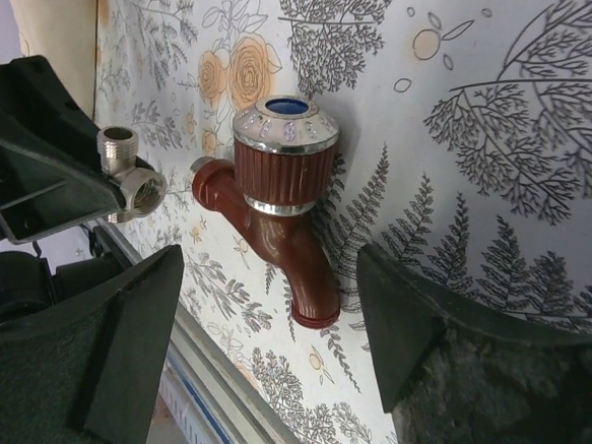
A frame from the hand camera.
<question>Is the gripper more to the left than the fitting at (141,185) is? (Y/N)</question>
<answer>N</answer>
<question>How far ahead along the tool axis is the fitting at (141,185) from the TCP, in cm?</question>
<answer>Around 5.4 cm</answer>
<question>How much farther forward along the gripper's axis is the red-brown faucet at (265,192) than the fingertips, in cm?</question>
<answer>Around 1.2 cm</answer>
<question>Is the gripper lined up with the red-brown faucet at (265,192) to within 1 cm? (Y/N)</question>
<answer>N</answer>
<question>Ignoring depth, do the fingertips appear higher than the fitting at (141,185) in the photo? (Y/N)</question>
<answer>N</answer>
